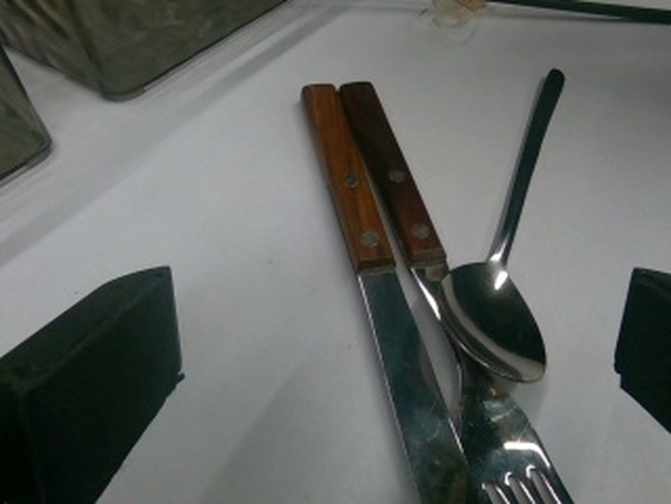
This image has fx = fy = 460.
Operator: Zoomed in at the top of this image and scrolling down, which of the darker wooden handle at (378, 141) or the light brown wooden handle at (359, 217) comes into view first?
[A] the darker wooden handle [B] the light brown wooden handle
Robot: [A] the darker wooden handle
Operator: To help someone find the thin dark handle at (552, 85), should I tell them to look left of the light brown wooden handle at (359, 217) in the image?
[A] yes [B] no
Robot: [B] no
